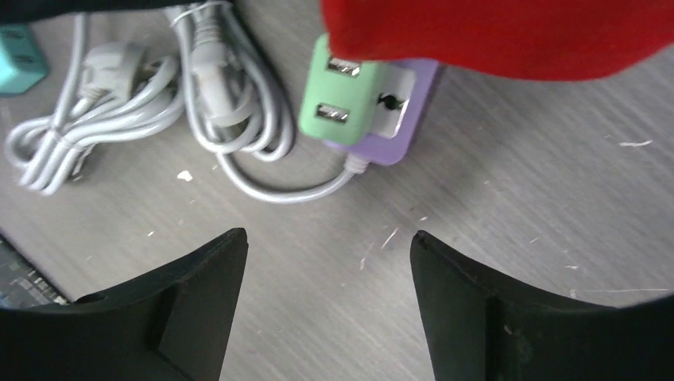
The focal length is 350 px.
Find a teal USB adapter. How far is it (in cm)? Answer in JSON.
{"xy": [338, 110], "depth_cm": 14.6}
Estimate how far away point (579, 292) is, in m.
0.195
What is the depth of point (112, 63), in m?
0.189
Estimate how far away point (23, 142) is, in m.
0.256
